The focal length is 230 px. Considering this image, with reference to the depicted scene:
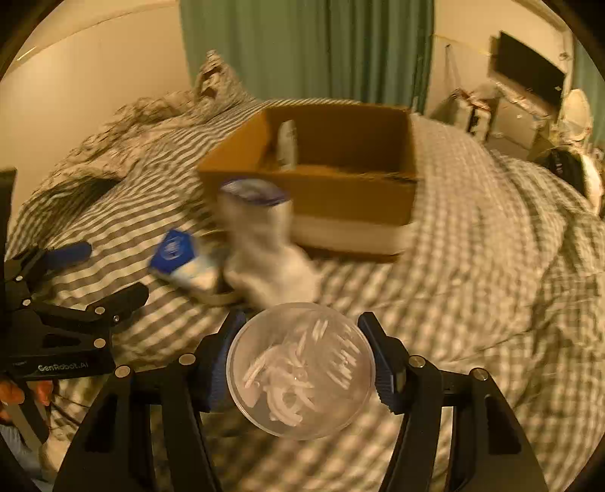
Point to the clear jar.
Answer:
[300, 372]

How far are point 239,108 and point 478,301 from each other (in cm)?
76.7

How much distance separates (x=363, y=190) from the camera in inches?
6.74

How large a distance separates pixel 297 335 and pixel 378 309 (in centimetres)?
13.5

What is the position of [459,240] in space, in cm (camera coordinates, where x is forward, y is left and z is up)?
(24.5, -19.7, 1.7)

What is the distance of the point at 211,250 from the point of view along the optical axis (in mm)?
213

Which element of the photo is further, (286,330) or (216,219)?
(216,219)

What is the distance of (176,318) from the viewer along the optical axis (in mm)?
205

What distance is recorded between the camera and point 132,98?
17.64 inches

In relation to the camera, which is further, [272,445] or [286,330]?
[272,445]

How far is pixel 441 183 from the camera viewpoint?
0.317 meters

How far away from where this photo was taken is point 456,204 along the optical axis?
285 mm

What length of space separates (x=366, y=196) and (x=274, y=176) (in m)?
0.076

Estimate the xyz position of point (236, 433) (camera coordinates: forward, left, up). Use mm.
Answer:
(129, 49, -133)

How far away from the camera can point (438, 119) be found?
1571mm

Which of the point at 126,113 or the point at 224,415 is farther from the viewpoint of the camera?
the point at 126,113

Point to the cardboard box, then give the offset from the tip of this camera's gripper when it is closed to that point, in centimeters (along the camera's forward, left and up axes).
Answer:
(340, 196), offset (5.3, -3.0, 8.2)

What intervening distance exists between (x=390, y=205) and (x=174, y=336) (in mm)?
228

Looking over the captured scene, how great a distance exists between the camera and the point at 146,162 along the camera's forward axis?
0.343 m
